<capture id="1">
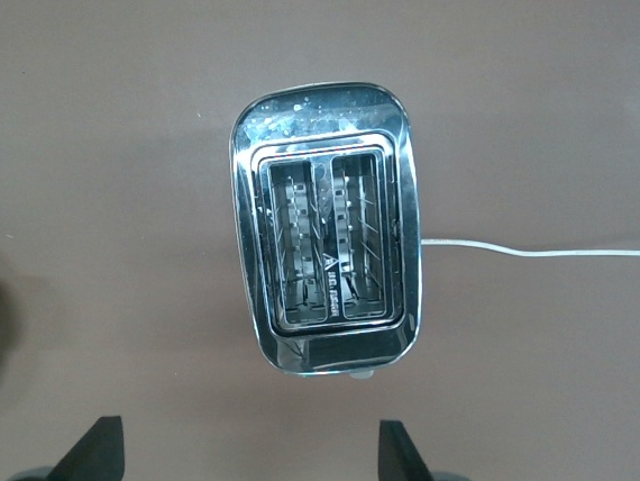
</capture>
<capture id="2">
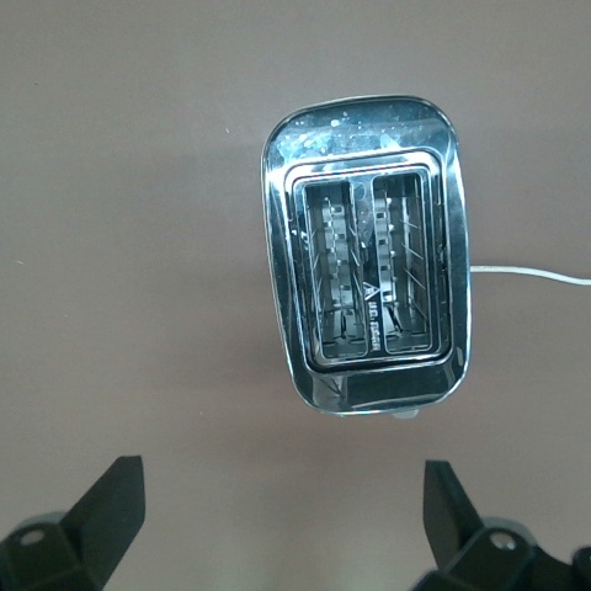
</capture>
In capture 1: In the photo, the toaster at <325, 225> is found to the right of the gripper.
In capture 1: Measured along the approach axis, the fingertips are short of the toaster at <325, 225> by 8 inches.
